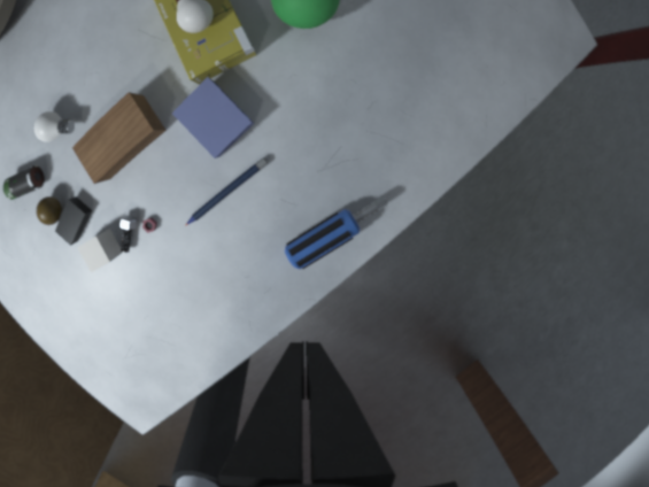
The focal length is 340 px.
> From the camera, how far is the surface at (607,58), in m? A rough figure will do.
0.80 metres
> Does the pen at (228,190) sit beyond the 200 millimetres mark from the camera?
yep
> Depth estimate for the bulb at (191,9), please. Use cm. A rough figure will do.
20 centimetres
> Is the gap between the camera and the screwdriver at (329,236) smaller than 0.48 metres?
yep
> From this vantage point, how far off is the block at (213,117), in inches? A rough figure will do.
10 inches
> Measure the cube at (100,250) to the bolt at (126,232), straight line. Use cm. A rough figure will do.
3 centimetres
